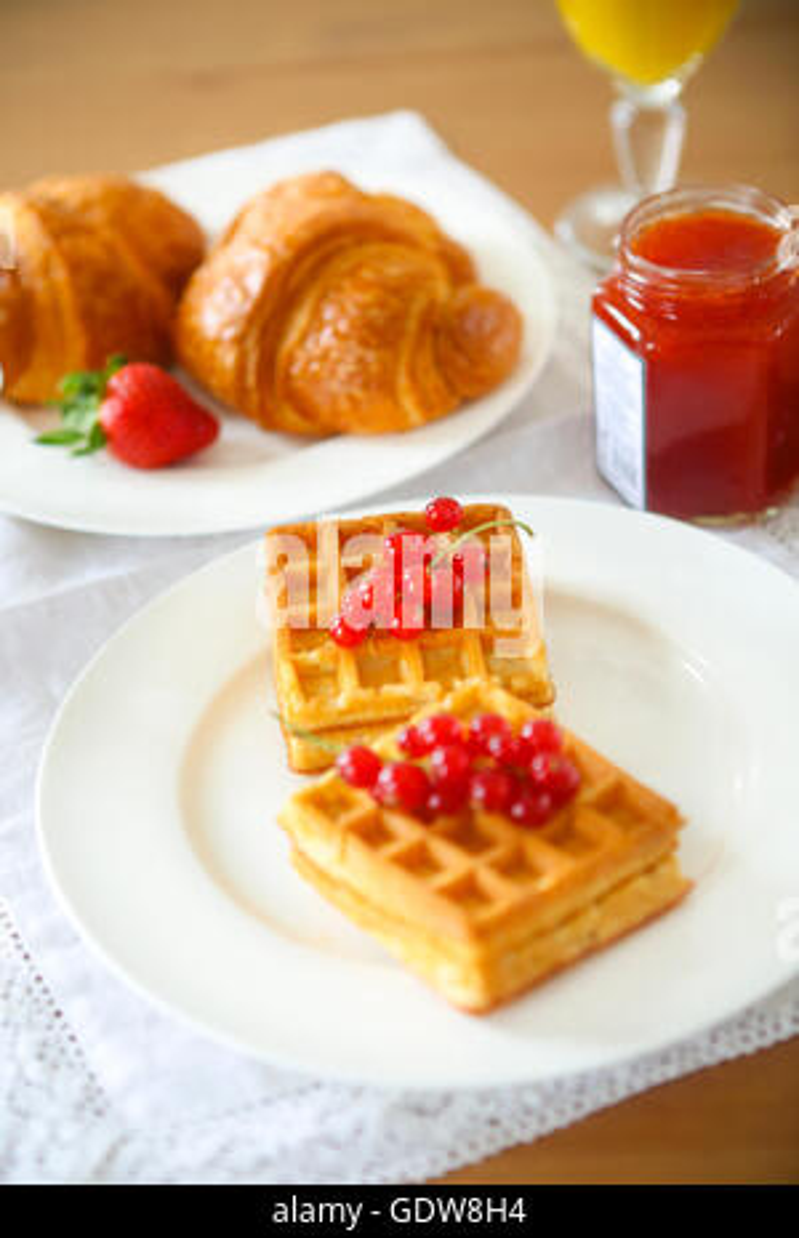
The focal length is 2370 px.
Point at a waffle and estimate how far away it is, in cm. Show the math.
Location: (494, 871)
Edges: (296, 866), (680, 871)
Apparent size = √((680 − 296)² + (871 − 866)²) = 384 px
Physical size ≈ 11.0 cm
Distance = focal length × physical size ÷ apparent size = 2370 × 11.0 ÷ 384 = 67.9 cm
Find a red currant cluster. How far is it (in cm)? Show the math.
Location: (470, 770)
Edges: (336, 768), (579, 770)
Apparent size = √((579 − 336)² + (770 − 768)²) = 243 px
Physical size ≈ 7.1 cm
Distance = focal length × physical size ÷ apparent size = 2370 × 7.1 ÷ 243 = 69.2 cm
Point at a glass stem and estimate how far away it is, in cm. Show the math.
Location: (648, 142)
Edges: (643, 94), (651, 193)
Apparent size = √((651 − 643)² + (193 − 94)²) = 99 px
Physical size ≈ 4.4 cm
Distance = focal length × physical size ÷ apparent size = 2370 × 4.4 ÷ 99 = 105.3 cm
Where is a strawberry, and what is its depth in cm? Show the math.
Location: (131, 416)
Edges: (59, 406), (217, 427)
Apparent size = √((217 − 59)² + (427 − 406)²) = 159 px
Physical size ≈ 5.9 cm
Distance = focal length × physical size ÷ apparent size = 2370 × 5.9 ÷ 159 = 87.9 cm
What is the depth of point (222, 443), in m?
0.901
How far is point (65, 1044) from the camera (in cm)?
70.5
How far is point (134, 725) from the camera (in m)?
0.764
